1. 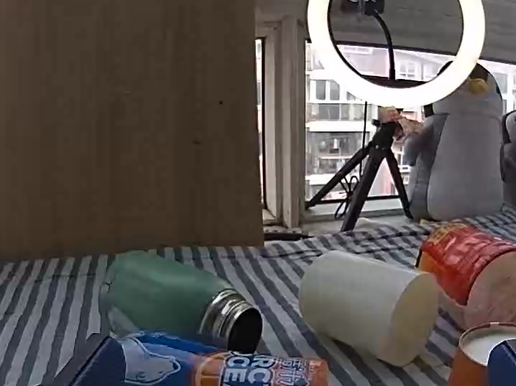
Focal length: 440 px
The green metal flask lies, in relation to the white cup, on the left side of it in the image.
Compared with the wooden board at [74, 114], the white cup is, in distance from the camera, closer.
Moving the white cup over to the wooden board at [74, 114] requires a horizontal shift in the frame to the left.
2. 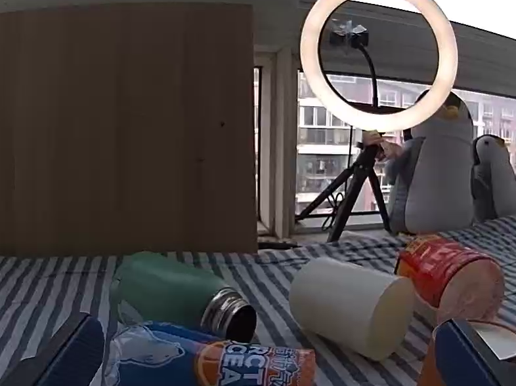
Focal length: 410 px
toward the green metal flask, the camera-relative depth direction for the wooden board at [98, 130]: closer
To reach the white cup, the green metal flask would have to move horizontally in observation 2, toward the right.
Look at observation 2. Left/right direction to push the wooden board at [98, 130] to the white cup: right.
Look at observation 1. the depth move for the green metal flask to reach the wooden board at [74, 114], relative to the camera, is farther
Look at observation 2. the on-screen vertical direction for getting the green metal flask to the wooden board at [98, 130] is up
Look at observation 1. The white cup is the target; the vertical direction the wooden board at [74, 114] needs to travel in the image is down.
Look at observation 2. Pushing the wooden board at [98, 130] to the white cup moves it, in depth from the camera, closer
